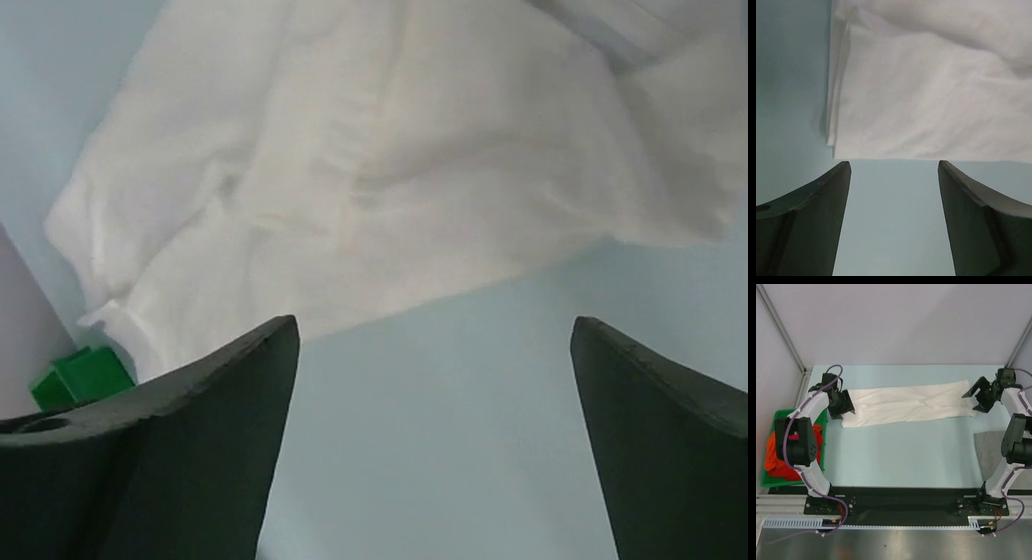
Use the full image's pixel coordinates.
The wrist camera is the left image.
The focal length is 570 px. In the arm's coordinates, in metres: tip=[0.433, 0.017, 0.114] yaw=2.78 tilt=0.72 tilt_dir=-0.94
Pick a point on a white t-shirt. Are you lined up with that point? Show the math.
White t-shirt: at (401, 115)
Where the gripper would land if lowered vertically: (590, 185)
Offset right in the picture ≈ -0.094 m
Offset up in the picture ≈ 0.013 m
Picture right, in the arm's axes = (cos(yaw), sin(yaw)) = (cos(2.78), sin(2.78)) = (-0.935, 0.354)
Picture up, in the arm's axes = (-sin(yaw), cos(yaw)) = (-0.354, -0.935)
Move = offset right × picture right + offset up × picture up = -0.094 × (-0.935, 0.354) + 0.013 × (-0.354, -0.935) = (0.083, -0.045) m
Target = tip + move = (0.433, 0.017) + (0.083, -0.045) = (0.516, -0.028) m
Length of the move = √(0.083² + (-0.045)²) = 0.094 m
Lined up (within 0.02 m)? 0.094 ≥ 0.02, so no
